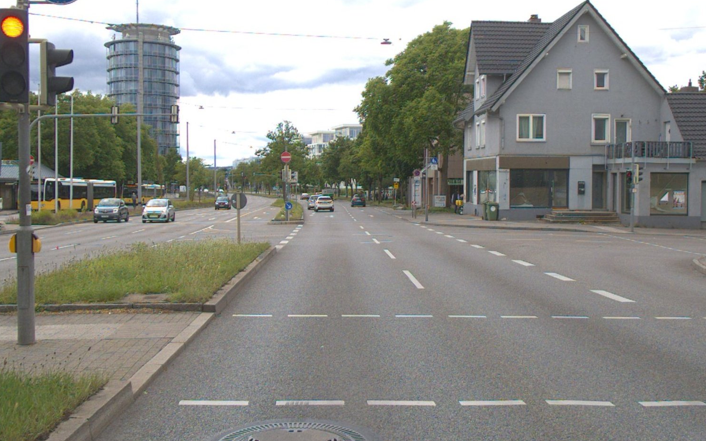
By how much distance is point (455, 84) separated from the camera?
5882cm

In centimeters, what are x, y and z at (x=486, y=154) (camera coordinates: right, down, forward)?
(833, -393, 4753)

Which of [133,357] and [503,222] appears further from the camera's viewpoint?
[503,222]

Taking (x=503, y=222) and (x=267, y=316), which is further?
(x=503, y=222)

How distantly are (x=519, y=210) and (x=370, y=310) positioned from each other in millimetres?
34824

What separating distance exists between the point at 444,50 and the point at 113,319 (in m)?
54.0

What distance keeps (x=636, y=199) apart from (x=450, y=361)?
3592 cm

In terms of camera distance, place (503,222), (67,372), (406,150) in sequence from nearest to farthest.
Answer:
(67,372), (503,222), (406,150)

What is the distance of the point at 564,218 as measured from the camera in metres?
42.4

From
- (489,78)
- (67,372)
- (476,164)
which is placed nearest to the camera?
(67,372)

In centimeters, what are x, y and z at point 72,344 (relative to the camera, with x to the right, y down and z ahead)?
(-283, 119, 778)

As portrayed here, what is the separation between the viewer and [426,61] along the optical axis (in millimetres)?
61422

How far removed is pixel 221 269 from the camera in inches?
491

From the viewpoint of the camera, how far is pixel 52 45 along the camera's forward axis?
296 inches

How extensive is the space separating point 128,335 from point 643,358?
17.3 feet

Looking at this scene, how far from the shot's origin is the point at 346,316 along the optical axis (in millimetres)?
9928

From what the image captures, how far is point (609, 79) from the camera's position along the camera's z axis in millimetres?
43707

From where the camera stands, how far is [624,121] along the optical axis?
145 feet

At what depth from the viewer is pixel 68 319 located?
30.5 ft

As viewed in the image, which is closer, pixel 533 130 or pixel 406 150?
pixel 533 130

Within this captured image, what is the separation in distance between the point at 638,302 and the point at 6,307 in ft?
29.0

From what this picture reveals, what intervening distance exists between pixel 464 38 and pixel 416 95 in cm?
602

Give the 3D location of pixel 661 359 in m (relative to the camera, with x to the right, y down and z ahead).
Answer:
(3.01, 1.29, 7.48)
